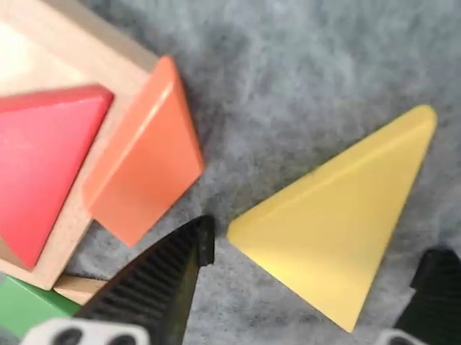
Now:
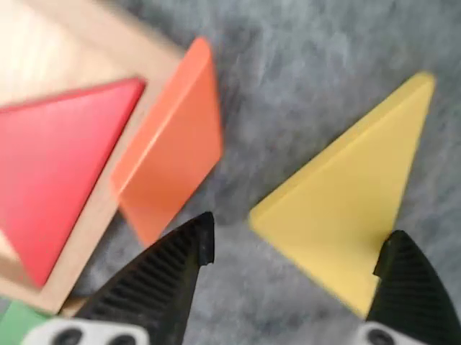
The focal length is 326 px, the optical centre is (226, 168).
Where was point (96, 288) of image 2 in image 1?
[87, 271]
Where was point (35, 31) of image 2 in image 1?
out of view
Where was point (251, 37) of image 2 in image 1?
[238, 47]
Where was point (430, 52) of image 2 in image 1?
[455, 79]
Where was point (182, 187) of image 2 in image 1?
[160, 200]
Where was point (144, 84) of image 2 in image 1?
[112, 95]
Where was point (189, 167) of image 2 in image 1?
[164, 184]
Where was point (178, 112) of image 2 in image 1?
[144, 138]
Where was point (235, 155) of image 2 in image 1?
[219, 168]
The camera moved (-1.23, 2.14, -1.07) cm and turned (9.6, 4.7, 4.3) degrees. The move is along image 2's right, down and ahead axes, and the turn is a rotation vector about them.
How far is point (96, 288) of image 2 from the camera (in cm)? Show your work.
Match in image 1: (87, 271)
Lens distortion: small
Corrected for the turn = (87, 271) rotated by (-9.6, -4.7, -4.3) degrees = (53, 354)
Parallax in y = 354 - 288 = 66 px
Pixels from centre = 354 - 168 = 186 px
Depth = (focal length × move down - pixels from centre × move ahead) / parallax = (326 × 2.14 - 186 × (-1.07)) / 66 = (697.64 - (-199.02)) / 66 = 896.66 / 66 = 13.6 cm
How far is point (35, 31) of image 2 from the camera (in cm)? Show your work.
Match in image 1: out of view, so can't triangulate
Depth by eye ≈ 8.9 cm
